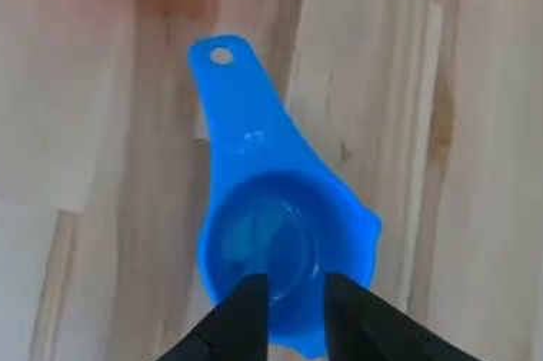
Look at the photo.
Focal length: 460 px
1. Give the distance from the end effector fingertips to the blue cup at <292, 230>.
0.117 metres
